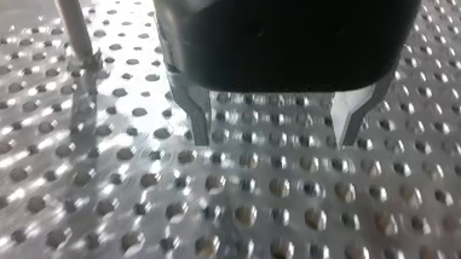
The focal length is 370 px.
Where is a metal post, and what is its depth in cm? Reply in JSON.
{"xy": [64, 7], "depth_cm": 19.3}
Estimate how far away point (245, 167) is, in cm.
16.8
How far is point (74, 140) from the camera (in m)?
0.176
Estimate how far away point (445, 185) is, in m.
0.164
